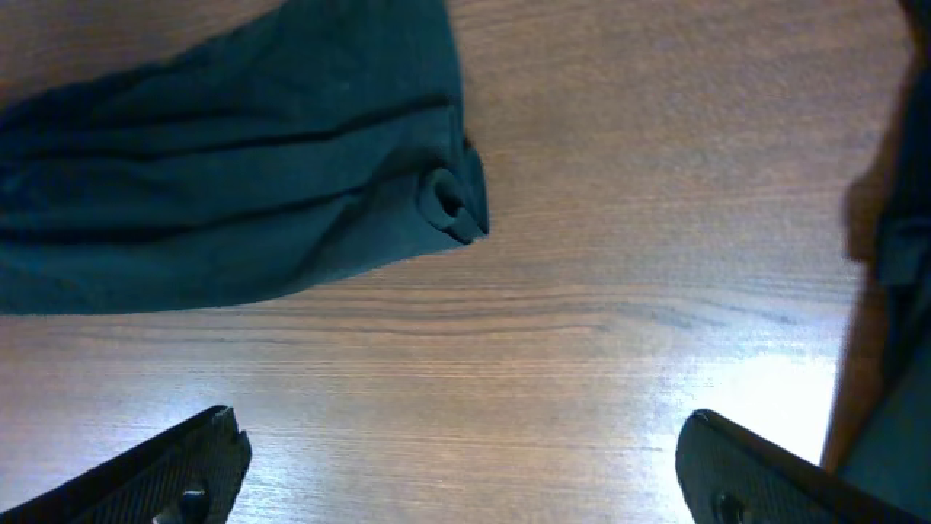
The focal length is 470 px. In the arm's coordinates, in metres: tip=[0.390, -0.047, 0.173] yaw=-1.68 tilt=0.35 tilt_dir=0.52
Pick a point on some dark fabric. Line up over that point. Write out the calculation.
Dark fabric: pixel (224, 176)
Going straight down, the gripper lands at: (528, 275)
Offset right in the image: about -0.193 m
Offset up in the image: about 0.055 m
Image right, in the arm's axes = (cos(yaw), sin(yaw)) = (cos(-1.68), sin(-1.68)) = (-0.109, -0.994)
Image up, in the arm's axes = (-sin(yaw), cos(yaw)) = (0.994, -0.109)
Move = offset right * image right + offset up * image up = -0.193 * (-0.109, -0.994) + 0.055 * (0.994, -0.109) = (0.076, 0.186) m
New position = tip + move = (0.390, -0.047) + (0.076, 0.186) = (0.466, 0.139) m
Length of the move = sqrt(0.076^2 + 0.186^2) = 0.201 m
Lined up to begin with (within 0.02 m)? 0.201 >= 0.02, so no
